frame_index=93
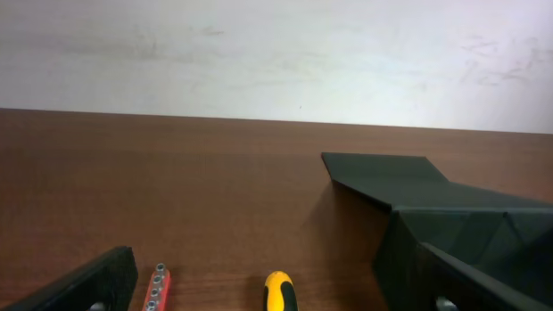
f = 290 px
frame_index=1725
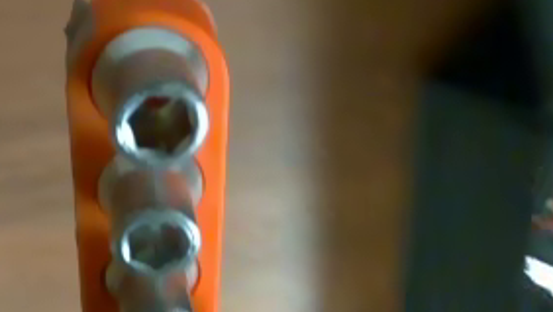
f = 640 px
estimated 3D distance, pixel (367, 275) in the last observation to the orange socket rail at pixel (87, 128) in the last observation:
0.270m
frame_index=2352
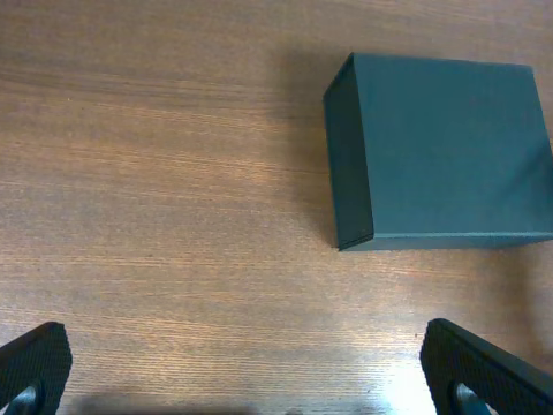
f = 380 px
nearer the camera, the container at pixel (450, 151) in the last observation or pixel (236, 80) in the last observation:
the container at pixel (450, 151) in the last observation
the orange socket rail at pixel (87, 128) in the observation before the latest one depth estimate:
0.073m
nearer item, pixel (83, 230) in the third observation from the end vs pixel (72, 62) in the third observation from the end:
pixel (83, 230) in the third observation from the end
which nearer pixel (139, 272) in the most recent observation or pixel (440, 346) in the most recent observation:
pixel (440, 346) in the most recent observation
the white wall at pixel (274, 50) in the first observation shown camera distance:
0.567m
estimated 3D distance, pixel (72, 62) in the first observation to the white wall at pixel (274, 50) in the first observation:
0.379m
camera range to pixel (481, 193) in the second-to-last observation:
0.262m
